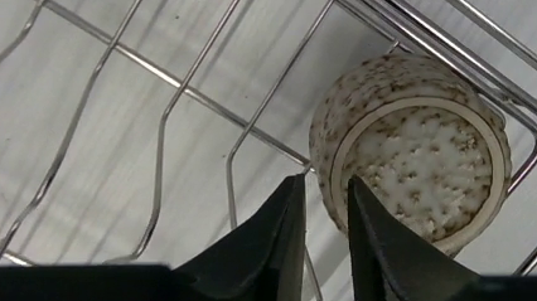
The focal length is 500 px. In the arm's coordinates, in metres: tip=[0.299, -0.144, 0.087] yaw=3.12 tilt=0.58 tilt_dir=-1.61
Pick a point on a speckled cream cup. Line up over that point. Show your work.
Speckled cream cup: pixel (401, 124)
Where the gripper would land: (324, 155)
Offset right in the picture: about 0.026 m
Offset up in the picture: about 0.012 m
Picture right, in the arm's axes = (cos(yaw), sin(yaw)) = (cos(3.12), sin(3.12)) = (-1.000, 0.022)
Picture up, in the arm's axes = (-sin(yaw), cos(yaw)) = (-0.022, -1.000)
Move = offset right * picture right + offset up * picture up = 0.026 * (-1.000, 0.022) + 0.012 * (-0.022, -1.000) = (-0.026, -0.011) m
Goal = tip + move = (0.299, -0.144) + (-0.026, -0.011) = (0.273, -0.155) m
Length of the move = sqrt((-0.026)^2 + (-0.011)^2) = 0.028 m
Lined up before moving (within 0.02 m)? 0.028 >= 0.02, so no
